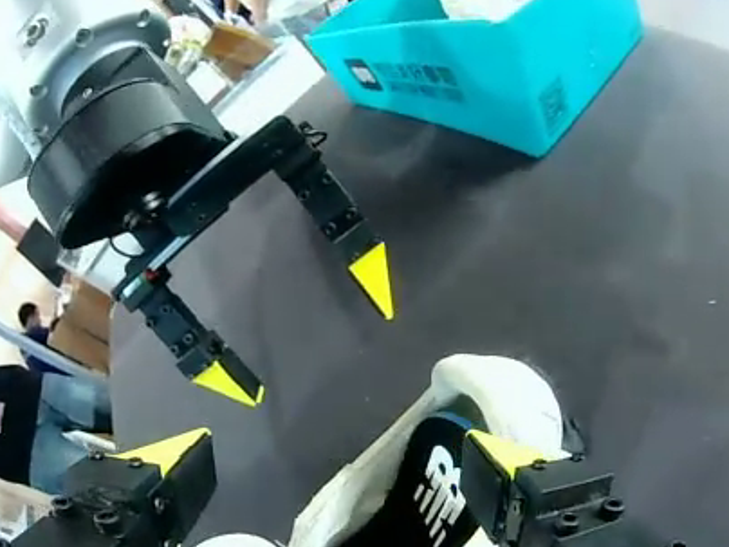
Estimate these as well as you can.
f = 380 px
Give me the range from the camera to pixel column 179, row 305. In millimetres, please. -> 188 millimetres.
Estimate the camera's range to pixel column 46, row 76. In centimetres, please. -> 10.9 centimetres.
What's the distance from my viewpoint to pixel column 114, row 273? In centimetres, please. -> 111.2 centimetres.
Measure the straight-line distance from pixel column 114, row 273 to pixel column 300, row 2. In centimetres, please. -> 124.6 centimetres.
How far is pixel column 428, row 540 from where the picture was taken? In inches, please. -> 6.1 inches.
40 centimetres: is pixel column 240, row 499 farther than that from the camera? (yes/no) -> No.
